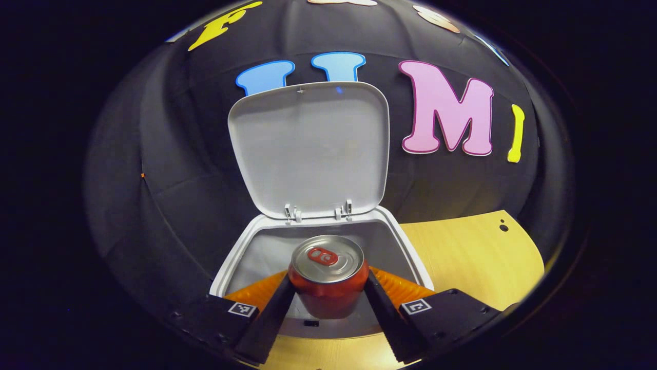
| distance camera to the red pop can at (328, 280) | 0.092 m |
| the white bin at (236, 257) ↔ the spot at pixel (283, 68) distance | 0.441 m |
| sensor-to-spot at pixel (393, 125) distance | 0.364 m |
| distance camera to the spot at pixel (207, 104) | 0.322 m |
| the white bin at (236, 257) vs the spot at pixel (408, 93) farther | the spot at pixel (408, 93) |
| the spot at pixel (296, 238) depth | 0.274 m |
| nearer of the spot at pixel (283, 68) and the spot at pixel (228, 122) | the spot at pixel (228, 122) |
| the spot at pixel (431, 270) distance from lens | 0.374 m |
